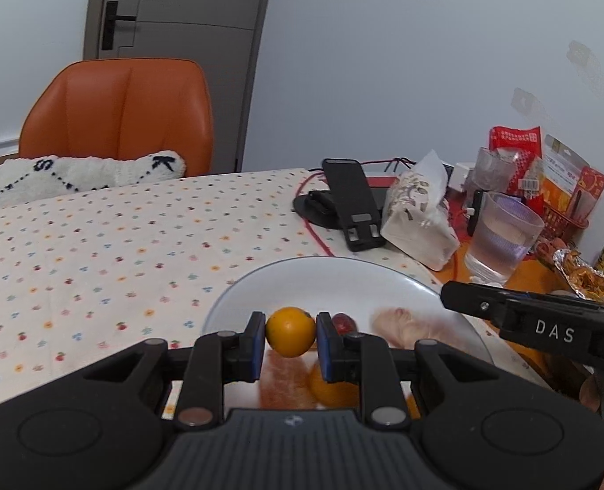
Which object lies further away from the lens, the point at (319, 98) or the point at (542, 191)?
The point at (319, 98)
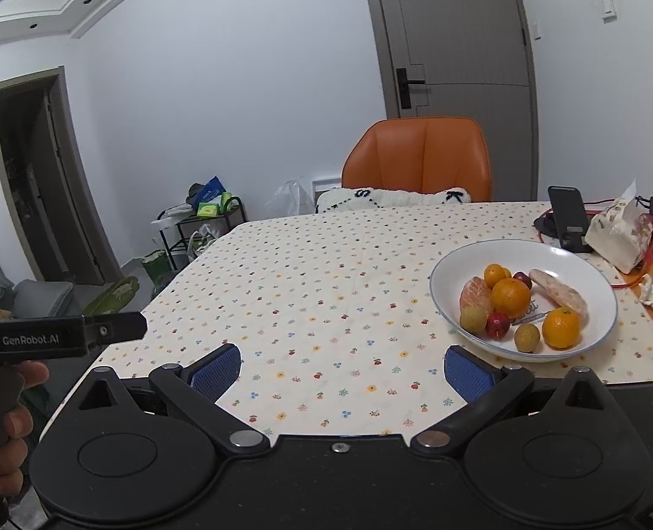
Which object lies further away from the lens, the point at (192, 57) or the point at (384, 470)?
The point at (192, 57)
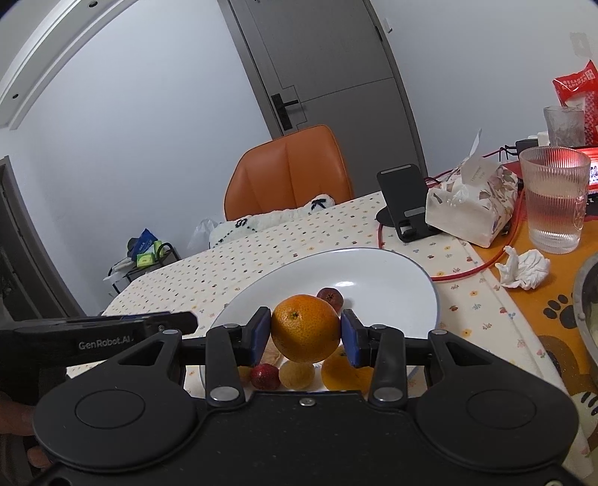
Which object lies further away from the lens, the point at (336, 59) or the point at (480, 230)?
The point at (336, 59)
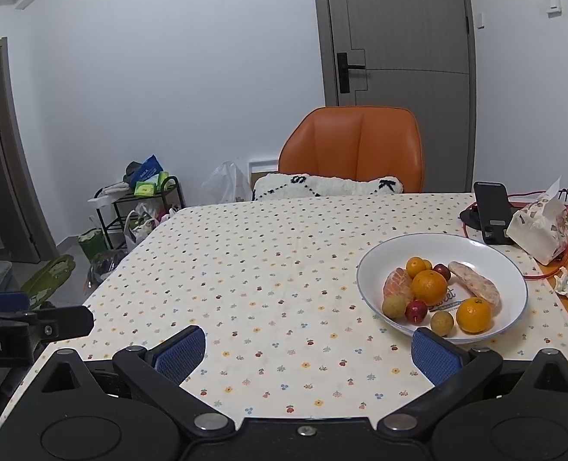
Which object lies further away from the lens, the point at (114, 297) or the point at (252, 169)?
The point at (252, 169)
